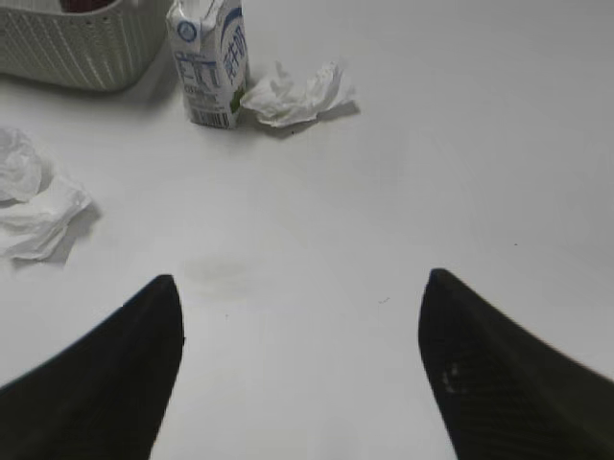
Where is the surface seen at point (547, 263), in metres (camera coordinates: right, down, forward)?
(0.181, 0.038, 0.360)

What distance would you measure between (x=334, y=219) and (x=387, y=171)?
0.066 meters

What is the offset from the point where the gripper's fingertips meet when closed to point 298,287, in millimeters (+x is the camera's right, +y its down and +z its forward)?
(-6, 28, 219)

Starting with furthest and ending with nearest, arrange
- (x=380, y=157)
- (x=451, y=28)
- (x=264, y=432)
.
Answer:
(x=451, y=28) → (x=380, y=157) → (x=264, y=432)

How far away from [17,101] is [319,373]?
344mm

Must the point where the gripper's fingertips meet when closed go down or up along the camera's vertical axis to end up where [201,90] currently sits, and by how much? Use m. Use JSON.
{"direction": "up", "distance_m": 0.120}

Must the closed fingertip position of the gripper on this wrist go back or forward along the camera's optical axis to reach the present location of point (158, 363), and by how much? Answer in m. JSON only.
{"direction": "back", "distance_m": 0.018}

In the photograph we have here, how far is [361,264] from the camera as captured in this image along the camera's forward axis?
0.352 meters

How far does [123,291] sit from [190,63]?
171 mm

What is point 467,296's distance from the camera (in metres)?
0.103

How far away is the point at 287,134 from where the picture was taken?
0.408 meters

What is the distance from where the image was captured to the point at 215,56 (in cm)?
33.6

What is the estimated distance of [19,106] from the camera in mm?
408

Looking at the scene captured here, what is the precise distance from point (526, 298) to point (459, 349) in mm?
280

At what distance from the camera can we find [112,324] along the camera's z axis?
93 millimetres

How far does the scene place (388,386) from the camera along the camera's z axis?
0.309 metres

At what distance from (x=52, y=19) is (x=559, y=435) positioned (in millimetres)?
382

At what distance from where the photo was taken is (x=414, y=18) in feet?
1.601

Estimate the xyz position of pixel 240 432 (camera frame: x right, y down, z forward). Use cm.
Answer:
(-4.2, 13.6, 29.2)

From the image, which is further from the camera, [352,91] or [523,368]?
[352,91]

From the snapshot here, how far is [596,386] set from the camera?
7.1 cm

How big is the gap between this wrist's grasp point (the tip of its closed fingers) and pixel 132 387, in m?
0.046

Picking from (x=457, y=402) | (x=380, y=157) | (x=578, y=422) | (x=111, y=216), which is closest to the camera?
(x=578, y=422)

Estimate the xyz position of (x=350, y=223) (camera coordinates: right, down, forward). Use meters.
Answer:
(0.033, 0.009, 0.368)

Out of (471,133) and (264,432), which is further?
(471,133)

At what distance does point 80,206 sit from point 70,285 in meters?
0.057
